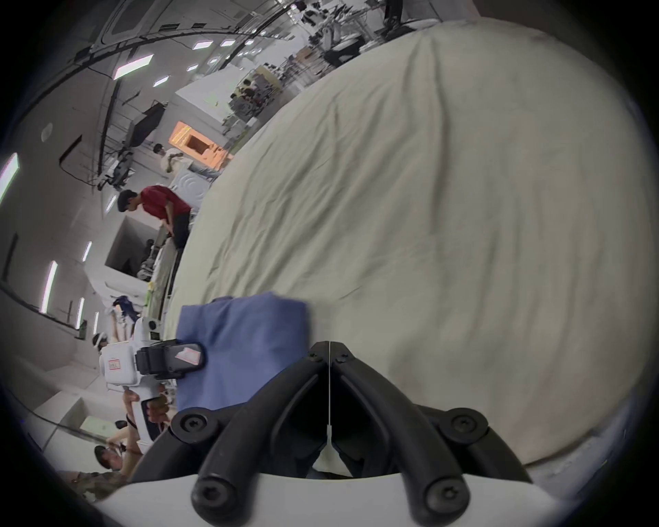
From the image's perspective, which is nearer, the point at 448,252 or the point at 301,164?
the point at 448,252

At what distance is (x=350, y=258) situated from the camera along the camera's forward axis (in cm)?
17.9

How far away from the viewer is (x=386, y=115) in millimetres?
225

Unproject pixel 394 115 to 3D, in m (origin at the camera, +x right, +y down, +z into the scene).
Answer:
(0.092, -0.211, 0.215)

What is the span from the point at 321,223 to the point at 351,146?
130mm

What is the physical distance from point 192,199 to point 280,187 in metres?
2.728

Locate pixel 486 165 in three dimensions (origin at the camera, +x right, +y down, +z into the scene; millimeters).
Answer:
(138, -87, 120)

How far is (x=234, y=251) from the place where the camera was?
357mm

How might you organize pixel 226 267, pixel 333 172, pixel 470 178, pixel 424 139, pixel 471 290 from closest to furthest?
pixel 471 290 → pixel 470 178 → pixel 424 139 → pixel 333 172 → pixel 226 267

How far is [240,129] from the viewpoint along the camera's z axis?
4.928 m

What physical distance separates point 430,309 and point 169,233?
2.327 metres

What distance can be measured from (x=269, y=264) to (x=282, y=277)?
0.041 metres

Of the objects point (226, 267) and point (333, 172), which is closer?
point (333, 172)

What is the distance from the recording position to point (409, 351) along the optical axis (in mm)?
120

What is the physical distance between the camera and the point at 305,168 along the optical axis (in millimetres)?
298

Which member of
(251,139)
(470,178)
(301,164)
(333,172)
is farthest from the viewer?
(251,139)

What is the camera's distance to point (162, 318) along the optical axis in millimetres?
1230

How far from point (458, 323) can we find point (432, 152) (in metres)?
0.163

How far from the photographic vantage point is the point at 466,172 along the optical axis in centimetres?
13.2

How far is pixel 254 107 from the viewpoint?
468.5 cm

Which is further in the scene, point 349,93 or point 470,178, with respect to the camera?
point 349,93

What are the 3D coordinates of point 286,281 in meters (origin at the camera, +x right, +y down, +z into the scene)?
(-0.051, 0.021, 0.224)

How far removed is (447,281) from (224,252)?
42.0 centimetres
